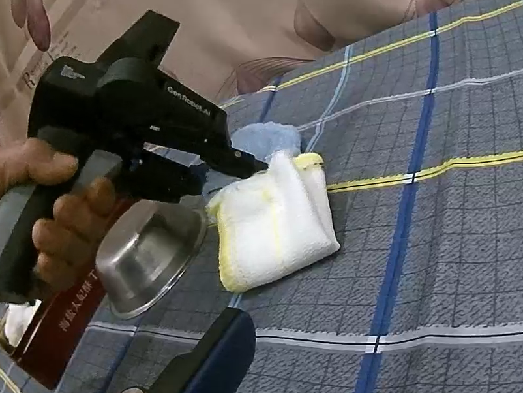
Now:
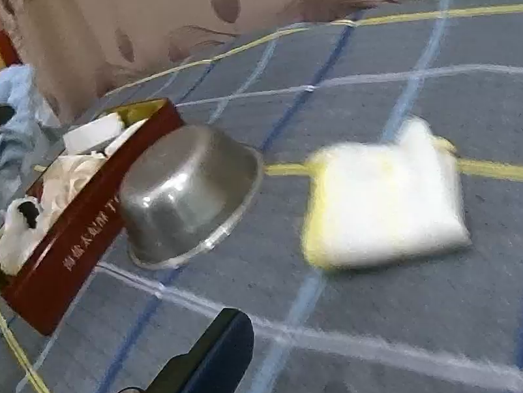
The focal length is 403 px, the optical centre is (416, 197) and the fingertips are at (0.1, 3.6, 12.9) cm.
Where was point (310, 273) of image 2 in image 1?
[231, 294]
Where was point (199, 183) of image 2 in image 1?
[155, 241]
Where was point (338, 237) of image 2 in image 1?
[240, 263]
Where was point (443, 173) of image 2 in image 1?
[308, 189]
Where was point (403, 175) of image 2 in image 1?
[279, 200]
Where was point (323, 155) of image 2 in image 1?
[217, 198]
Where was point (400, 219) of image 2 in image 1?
[282, 237]
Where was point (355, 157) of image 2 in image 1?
[241, 194]
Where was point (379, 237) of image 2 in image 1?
[268, 256]
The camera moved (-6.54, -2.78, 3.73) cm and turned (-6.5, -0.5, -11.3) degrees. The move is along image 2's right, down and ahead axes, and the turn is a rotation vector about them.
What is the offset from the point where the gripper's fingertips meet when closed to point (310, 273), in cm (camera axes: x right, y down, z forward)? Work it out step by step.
In image 1: (231, 294)
Lens distortion: too large to triangulate
Depth by eye: about 19.4 cm
Right of the camera: about -5.3 cm
Down from the camera: about 3.8 cm
From the fingertips = (right, down, depth) - fingertips = (-5.3, 3.8, 19.4) - (0.1, 3.6, 12.9) = (-5.4, 0.2, 6.5) cm
Is that point where the fingertips would close? no
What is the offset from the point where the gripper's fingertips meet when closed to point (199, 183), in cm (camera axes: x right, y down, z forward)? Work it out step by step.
In image 1: (155, 241)
Lens distortion: too large to triangulate
Depth by eye: about 22.7 cm
Right of the camera: about -13.6 cm
Down from the camera: about -0.9 cm
From the fingertips = (right, down, depth) - fingertips = (-13.6, -0.9, 22.7) - (0.1, 3.6, 12.9) = (-13.7, -4.5, 9.8) cm
Is that point where the fingertips would close? no
